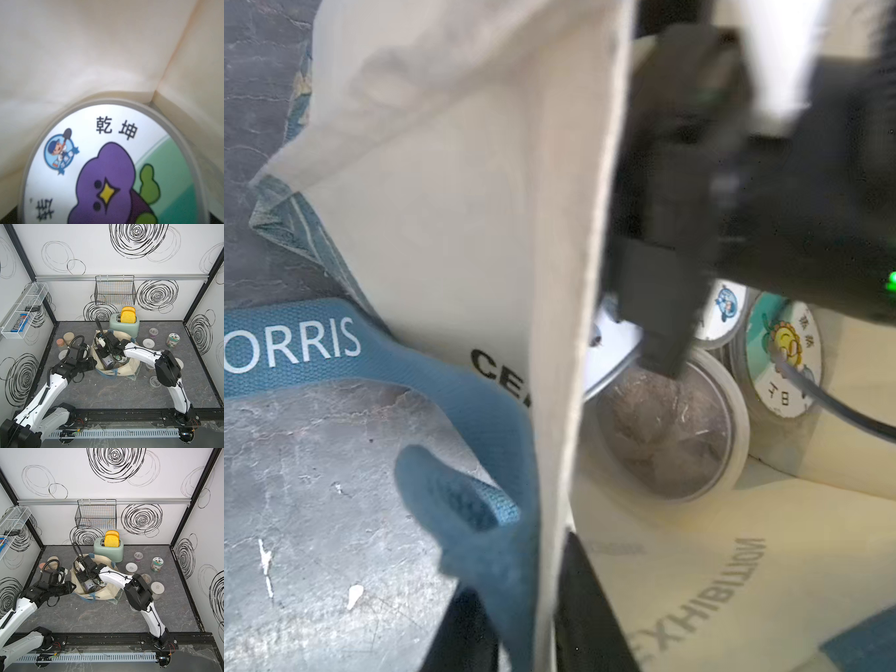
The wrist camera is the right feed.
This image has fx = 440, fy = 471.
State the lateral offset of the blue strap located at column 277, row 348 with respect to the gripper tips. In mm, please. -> That's 117 millimeters left.
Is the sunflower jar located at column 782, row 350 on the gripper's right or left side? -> The sunflower jar located at column 782, row 350? right.
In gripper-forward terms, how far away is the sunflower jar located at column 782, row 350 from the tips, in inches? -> 6.1 inches forward.
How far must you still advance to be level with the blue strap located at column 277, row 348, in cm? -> It's 11.6 centimeters.
